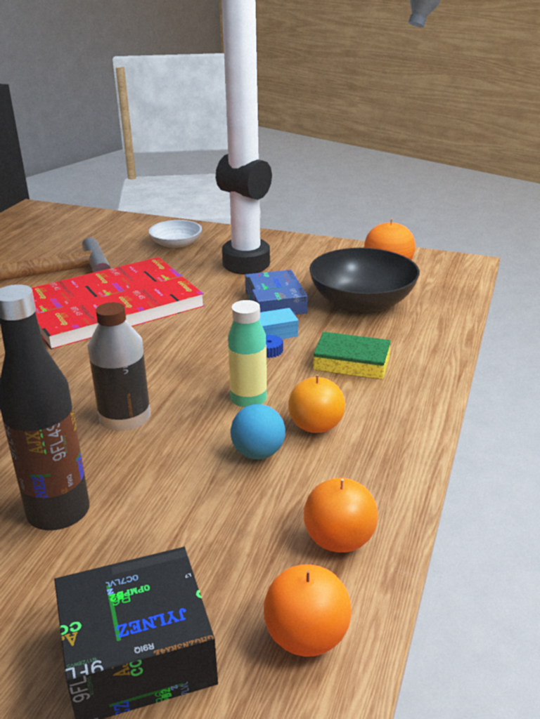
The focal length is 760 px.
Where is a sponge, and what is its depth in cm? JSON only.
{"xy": [351, 355], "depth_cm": 91.4}
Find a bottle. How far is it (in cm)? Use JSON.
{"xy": [118, 370], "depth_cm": 79.2}
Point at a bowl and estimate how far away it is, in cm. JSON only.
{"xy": [363, 278], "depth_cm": 112.9}
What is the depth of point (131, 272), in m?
1.14
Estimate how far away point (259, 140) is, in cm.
463.9
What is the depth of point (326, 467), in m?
0.78
